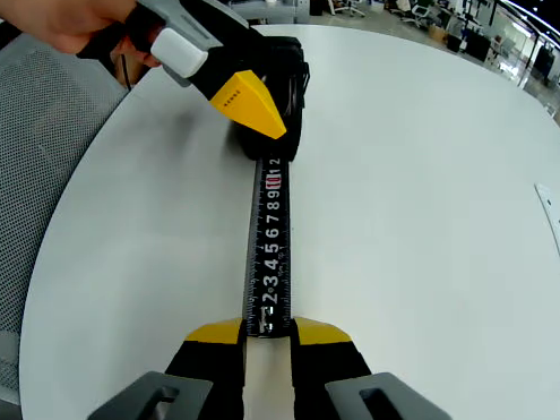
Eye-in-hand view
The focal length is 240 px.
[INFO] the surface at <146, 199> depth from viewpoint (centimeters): 16.9
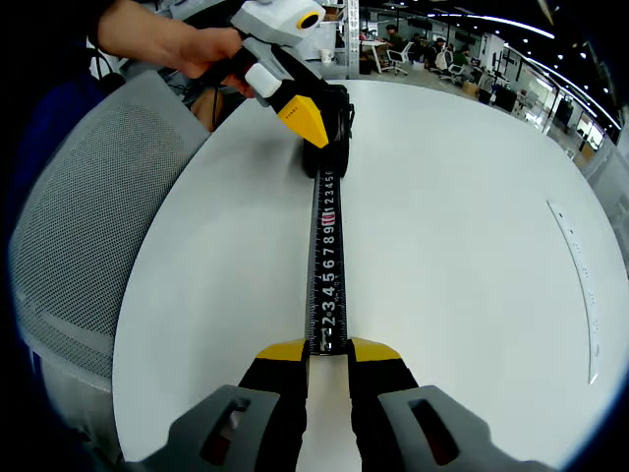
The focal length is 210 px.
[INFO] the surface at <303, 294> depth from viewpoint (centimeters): 14.5
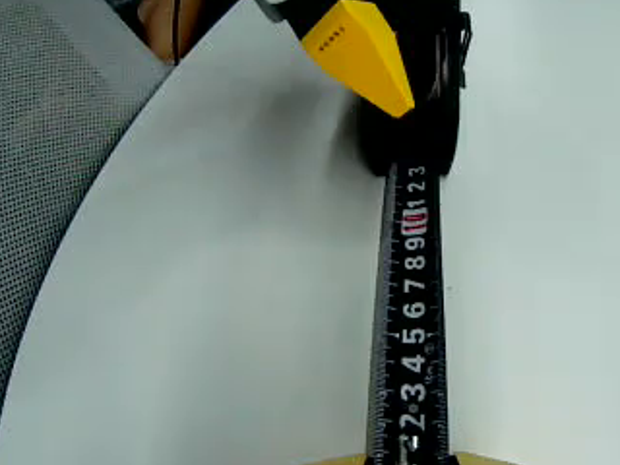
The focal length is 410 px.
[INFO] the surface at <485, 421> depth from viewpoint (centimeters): 11.6
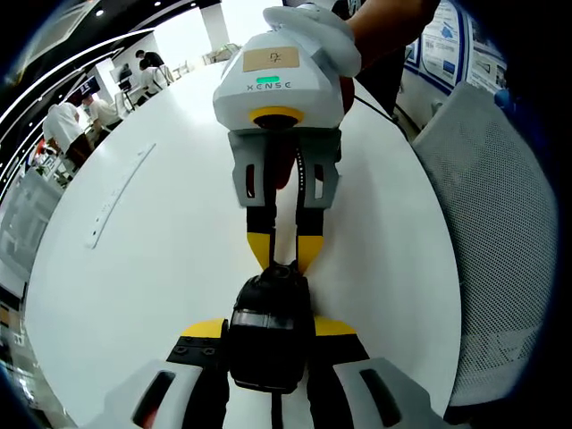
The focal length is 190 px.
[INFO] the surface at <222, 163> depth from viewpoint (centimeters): 29.4
